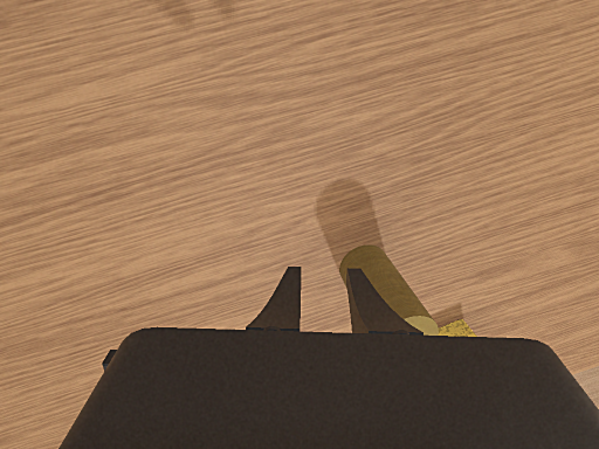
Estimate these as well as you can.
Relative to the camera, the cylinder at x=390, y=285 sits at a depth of 10 inches.
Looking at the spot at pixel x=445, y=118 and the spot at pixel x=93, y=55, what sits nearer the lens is the spot at pixel x=93, y=55.
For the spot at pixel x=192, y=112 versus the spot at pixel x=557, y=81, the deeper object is the spot at pixel x=557, y=81.
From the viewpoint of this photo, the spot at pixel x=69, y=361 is 12 inches away.
